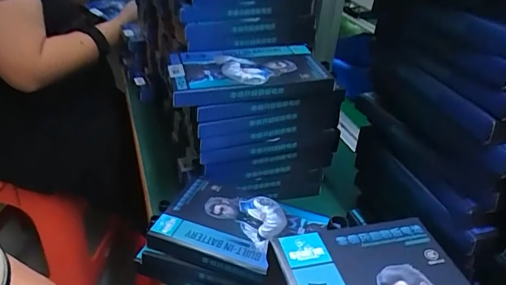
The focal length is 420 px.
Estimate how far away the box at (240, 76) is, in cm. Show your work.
Endpoints: (169, 84), (327, 70)
True size ≈ 17.0 cm
Size in the image = √((327 - 169)² + (84 - 70)²) = 159 px
Distance = focal length × true size / size in the image = 420 × 17.0 / 159 = 44.9 cm
